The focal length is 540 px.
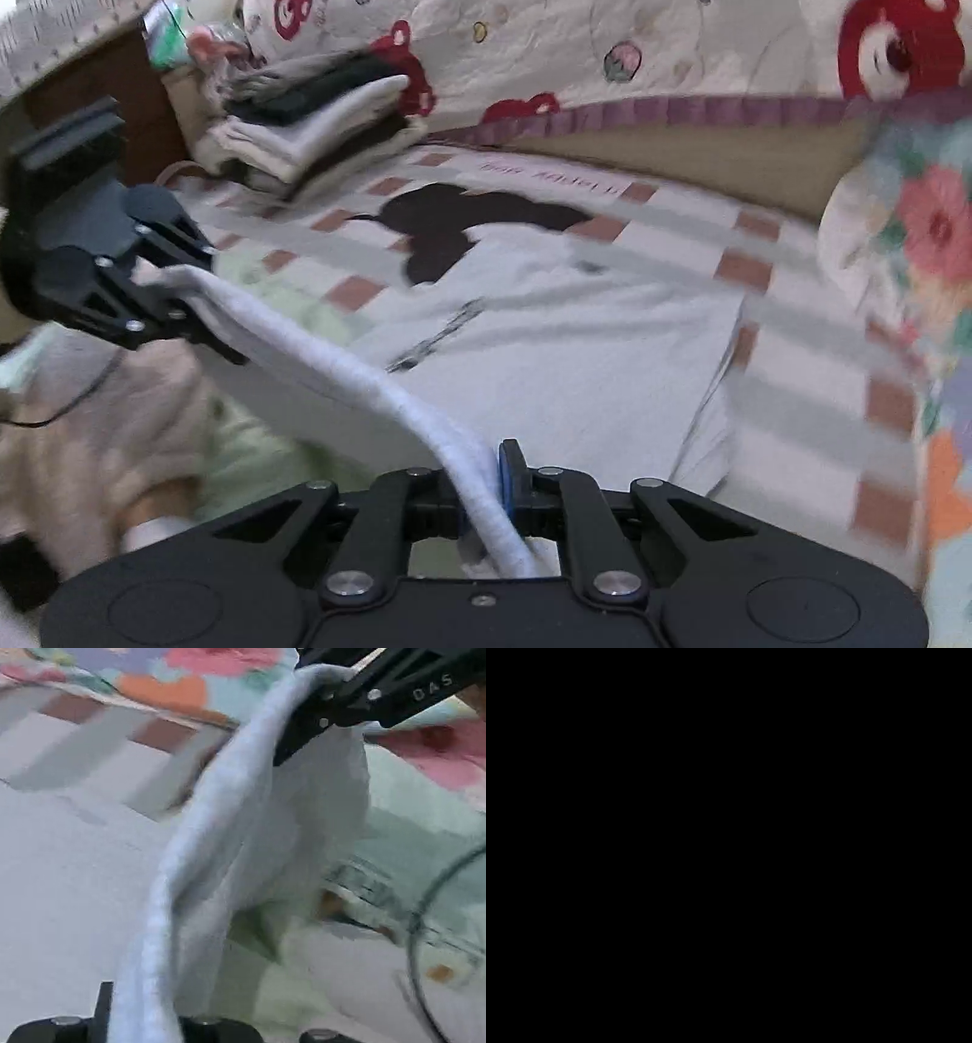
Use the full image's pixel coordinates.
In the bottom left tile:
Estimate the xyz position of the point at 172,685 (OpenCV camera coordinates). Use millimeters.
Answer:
(-82, -201, 647)

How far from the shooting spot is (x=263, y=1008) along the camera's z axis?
0.351 meters

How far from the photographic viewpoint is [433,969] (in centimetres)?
40.1

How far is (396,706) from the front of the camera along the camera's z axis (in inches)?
8.72

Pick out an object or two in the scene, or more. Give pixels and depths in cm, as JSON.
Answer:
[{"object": "light green garment", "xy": [399, 873], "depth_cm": 47.3}]

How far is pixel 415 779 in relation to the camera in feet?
1.887

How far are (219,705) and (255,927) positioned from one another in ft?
1.068

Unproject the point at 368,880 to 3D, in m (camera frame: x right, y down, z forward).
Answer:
(0.111, 0.029, 0.460)

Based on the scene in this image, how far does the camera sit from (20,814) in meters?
0.462

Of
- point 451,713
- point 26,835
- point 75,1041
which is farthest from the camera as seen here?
point 451,713

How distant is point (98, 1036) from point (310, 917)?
0.326 meters

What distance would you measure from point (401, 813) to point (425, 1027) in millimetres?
240

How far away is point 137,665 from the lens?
67.0cm

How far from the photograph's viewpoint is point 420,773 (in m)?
0.583

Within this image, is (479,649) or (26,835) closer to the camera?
(479,649)

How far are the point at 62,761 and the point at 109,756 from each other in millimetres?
50

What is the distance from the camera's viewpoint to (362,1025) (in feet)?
1.164

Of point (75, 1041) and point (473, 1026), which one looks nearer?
point (75, 1041)
